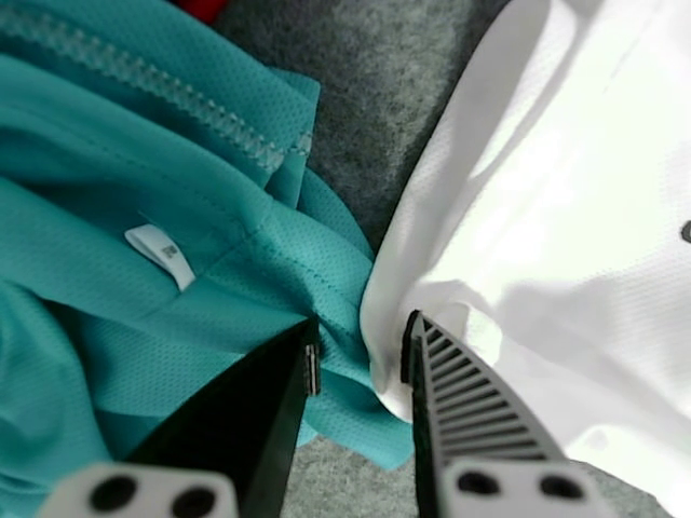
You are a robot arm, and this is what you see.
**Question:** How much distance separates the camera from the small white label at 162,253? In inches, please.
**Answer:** 4.3 inches

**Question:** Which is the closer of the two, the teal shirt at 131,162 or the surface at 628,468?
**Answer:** the teal shirt at 131,162

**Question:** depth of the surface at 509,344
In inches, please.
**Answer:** 5.5 inches

